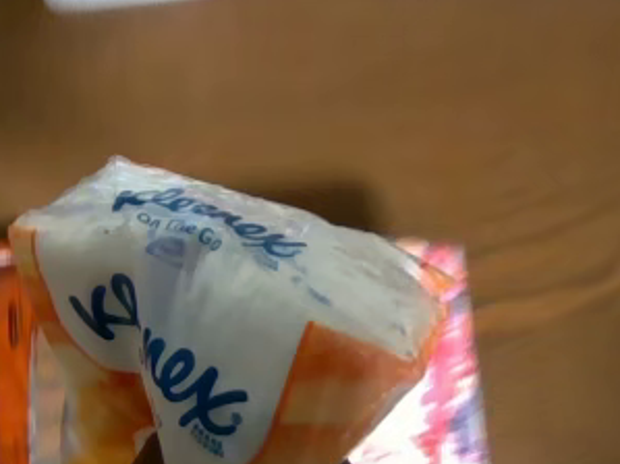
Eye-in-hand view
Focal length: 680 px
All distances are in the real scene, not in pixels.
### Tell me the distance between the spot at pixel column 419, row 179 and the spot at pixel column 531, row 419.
about 5.6 inches

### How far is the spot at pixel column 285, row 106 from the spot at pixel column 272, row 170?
about 1.2 inches

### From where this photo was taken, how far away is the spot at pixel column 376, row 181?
about 13.1 inches

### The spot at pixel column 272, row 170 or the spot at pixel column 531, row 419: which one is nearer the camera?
the spot at pixel column 272, row 170

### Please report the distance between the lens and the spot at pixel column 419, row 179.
about 13.7 inches

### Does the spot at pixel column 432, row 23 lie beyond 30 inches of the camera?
no

